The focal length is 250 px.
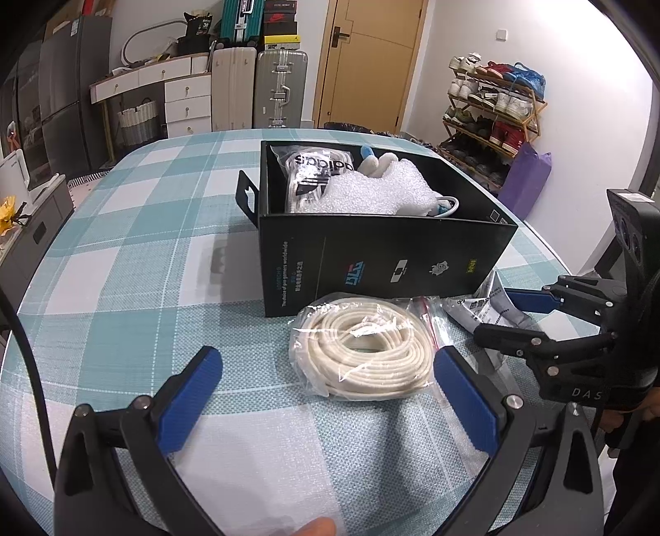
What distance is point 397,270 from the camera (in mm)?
147

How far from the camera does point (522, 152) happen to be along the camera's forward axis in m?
0.916

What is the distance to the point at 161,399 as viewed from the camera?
0.210 feet

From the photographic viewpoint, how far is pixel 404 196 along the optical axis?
0.471 feet

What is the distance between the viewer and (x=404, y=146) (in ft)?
1.671

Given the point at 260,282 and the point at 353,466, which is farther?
the point at 260,282

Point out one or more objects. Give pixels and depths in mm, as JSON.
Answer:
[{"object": "checked tablecloth", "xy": [123, 256], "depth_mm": 167}, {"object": "box", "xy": [383, 256], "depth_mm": 136}, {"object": "printed plastic packet", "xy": [317, 173], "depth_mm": 166}, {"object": "sachet", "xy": [486, 307], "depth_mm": 175}]

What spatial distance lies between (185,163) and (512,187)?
57.09 inches

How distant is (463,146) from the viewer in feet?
4.661

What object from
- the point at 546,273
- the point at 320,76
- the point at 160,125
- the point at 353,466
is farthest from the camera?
the point at 320,76

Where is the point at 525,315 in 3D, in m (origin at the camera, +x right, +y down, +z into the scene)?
(0.168, 0.036, 0.167)

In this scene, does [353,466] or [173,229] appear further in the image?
[173,229]

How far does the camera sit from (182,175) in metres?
0.280

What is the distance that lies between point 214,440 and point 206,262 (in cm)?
12.8

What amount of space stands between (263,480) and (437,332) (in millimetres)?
141

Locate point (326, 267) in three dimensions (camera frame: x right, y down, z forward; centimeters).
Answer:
(-0.1, -0.3, 13.2)

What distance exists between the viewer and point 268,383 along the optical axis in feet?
0.406

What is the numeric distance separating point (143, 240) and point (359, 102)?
97.27 inches
